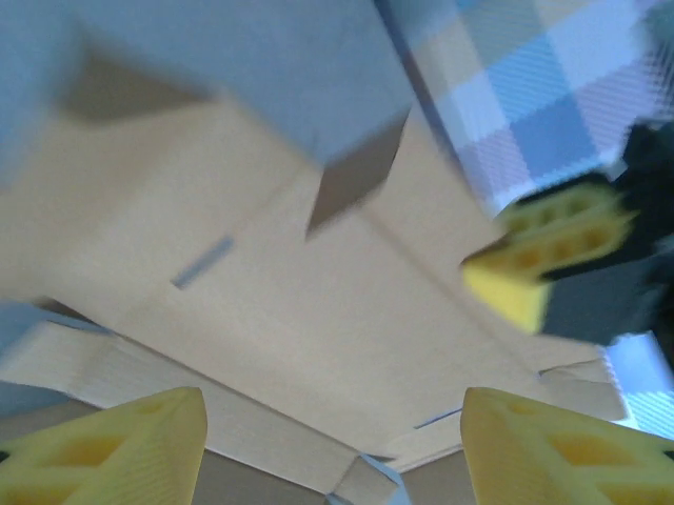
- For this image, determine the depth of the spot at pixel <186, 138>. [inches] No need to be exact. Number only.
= 5
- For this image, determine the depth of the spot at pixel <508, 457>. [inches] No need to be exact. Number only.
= 3
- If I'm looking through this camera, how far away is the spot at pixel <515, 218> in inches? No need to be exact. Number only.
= 7
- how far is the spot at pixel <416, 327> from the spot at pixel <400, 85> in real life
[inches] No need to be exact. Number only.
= 18
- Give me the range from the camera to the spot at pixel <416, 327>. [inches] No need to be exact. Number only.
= 8
